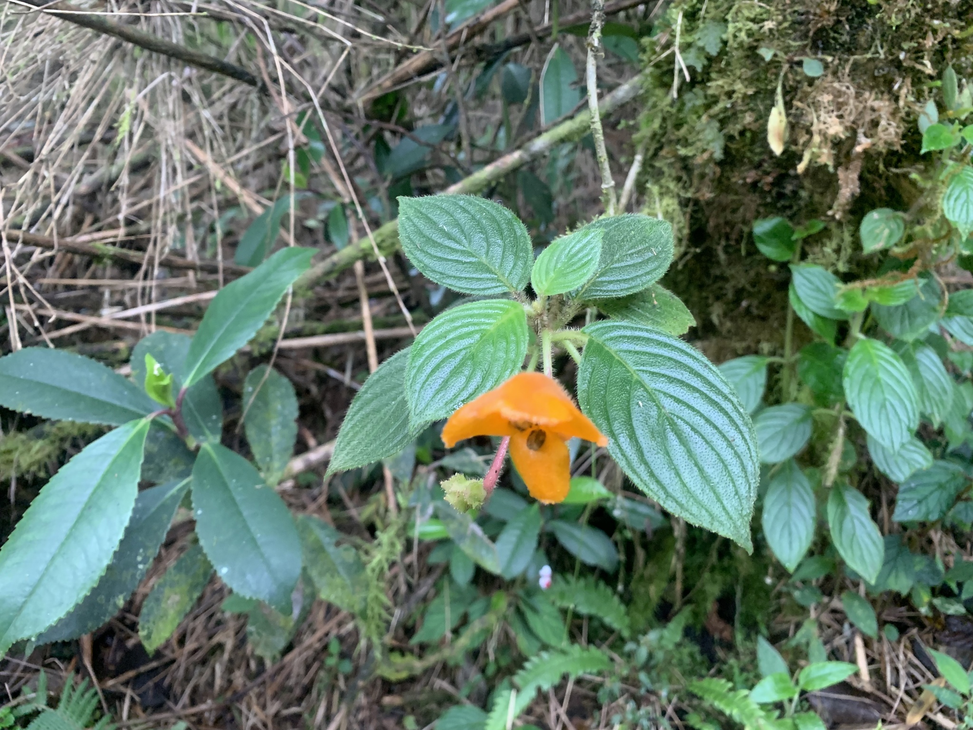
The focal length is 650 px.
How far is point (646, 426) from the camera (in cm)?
19.7
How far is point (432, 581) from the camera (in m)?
0.44
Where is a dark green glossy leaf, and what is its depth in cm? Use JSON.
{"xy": [245, 528], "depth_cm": 29.5}
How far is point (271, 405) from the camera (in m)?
0.37
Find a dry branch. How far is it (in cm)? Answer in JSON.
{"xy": [481, 180], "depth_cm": 38.4}
